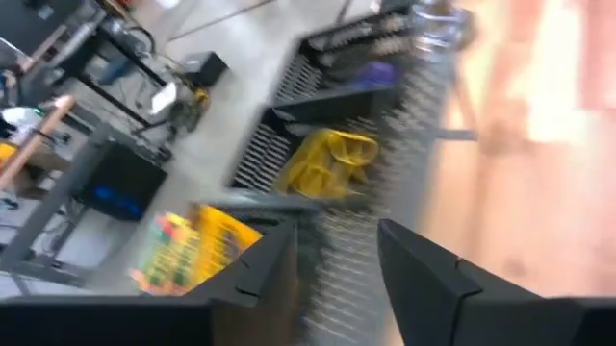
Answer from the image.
Distance of the spot at 239,213 from the lens in m? Digits only.
0.283

Could you figure out which of the spot at 110,155 and the spot at 269,38 is farther away?
spot at 269,38

how far the spot at 269,38 from the spot at 110,155
Report lengths in m. Digits only.
1.762

Could you estimate how far the spot at 585,217 is from the camera in m? Digits only.
0.298

what depth is the spot at 312,258 at
Report lengths in m. Digits only.
0.252

distance camera the spot at 431,296
Report lengths in m. Digits only.
0.070

In the actual world, the spot at 585,109 is how far from the spot at 585,217 in m? Digits only.
0.135

